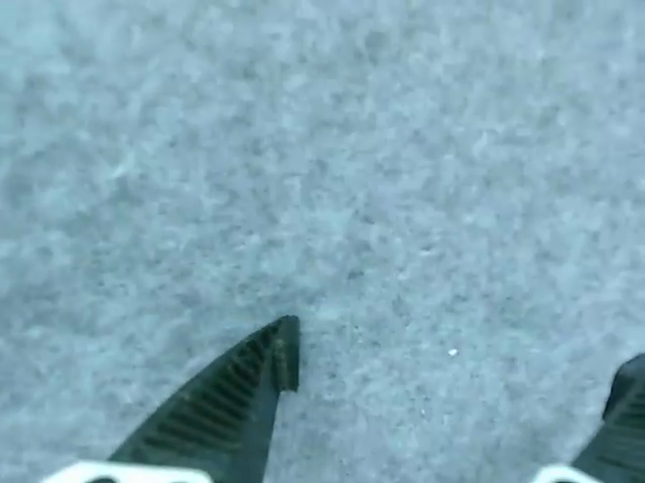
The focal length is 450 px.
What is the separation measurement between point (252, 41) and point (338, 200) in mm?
40

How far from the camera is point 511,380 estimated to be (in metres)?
0.119

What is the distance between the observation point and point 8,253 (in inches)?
4.20

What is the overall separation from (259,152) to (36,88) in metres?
0.050

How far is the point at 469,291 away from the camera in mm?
114

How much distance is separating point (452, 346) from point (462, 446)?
0.092 feet

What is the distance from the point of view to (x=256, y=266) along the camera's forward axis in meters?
0.111

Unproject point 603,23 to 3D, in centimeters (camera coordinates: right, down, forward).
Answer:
(6.2, -5.0, 10.4)

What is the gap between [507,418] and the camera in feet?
0.395

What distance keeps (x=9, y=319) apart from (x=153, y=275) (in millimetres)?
36

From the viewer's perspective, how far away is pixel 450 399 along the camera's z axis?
11.9 centimetres

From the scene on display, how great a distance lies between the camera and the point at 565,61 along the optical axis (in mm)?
105

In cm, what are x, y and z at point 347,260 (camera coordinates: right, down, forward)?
(0.3, 0.4, 11.2)

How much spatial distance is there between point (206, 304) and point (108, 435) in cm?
4.3

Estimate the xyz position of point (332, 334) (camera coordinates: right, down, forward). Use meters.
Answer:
(-0.001, 0.023, 0.115)

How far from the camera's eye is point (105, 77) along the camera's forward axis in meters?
0.101

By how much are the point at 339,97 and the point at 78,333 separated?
0.085m

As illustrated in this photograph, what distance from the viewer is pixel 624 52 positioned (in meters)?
0.106
